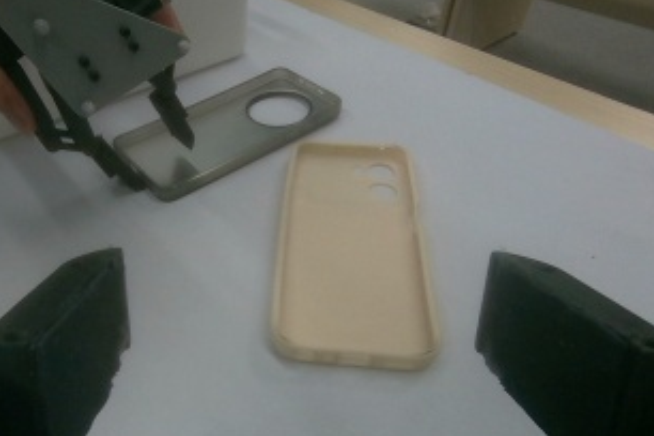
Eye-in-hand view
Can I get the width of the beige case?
8.4 cm

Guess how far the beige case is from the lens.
26.8 cm

